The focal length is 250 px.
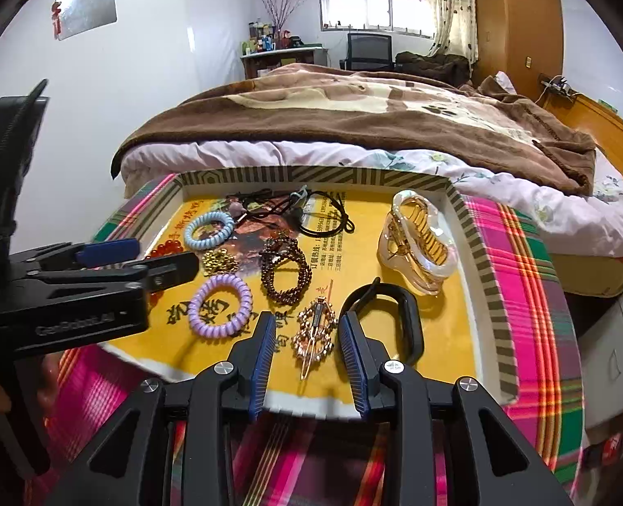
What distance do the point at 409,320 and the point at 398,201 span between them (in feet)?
0.335

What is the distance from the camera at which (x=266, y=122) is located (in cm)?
59.3

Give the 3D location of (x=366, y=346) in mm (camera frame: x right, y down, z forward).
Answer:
(21, 35, 89)

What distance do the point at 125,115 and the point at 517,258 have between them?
1.678 meters

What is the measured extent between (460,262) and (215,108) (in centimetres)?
77.3

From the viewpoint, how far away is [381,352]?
0.087 m

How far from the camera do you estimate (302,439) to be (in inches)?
4.67

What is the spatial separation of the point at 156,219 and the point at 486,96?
1934 millimetres

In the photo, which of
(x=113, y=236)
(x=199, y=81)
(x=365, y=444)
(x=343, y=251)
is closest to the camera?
(x=365, y=444)

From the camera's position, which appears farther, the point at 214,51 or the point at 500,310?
the point at 214,51

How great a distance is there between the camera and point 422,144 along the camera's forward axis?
1.571 ft

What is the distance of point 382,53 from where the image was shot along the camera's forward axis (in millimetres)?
1766

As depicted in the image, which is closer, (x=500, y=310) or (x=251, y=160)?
(x=500, y=310)

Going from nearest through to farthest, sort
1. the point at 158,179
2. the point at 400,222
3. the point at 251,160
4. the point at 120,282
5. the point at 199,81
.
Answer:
the point at 120,282, the point at 400,222, the point at 158,179, the point at 251,160, the point at 199,81

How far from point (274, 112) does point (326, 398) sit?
74.2 cm

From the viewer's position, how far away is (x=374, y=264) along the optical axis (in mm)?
203

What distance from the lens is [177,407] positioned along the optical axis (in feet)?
0.196

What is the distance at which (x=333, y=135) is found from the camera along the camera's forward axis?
1.657ft

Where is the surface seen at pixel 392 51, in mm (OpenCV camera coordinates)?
(784, -1930, 1751)

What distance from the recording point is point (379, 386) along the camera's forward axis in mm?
72

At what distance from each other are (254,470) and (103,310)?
0.120 meters

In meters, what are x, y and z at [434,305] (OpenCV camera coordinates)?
(0.094, 0.040, 0.173)

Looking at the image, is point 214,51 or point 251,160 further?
point 214,51
